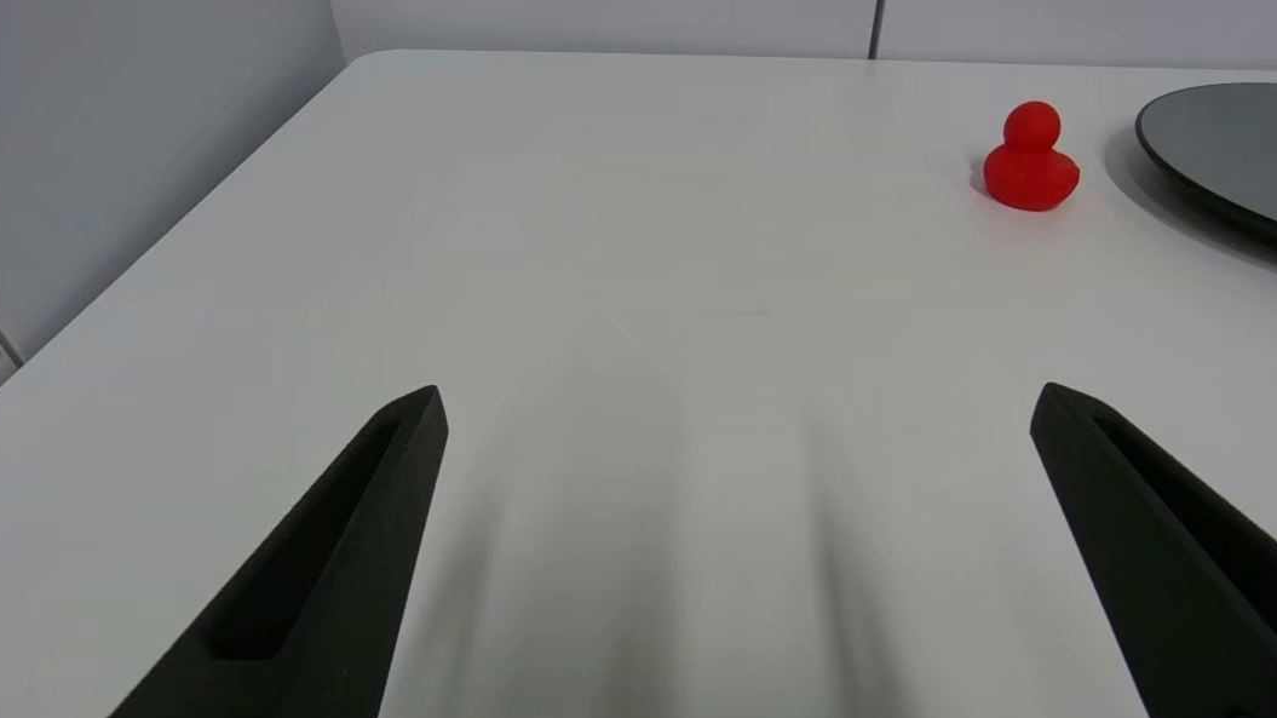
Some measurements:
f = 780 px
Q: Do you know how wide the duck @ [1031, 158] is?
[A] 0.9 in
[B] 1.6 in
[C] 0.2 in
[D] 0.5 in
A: [B]
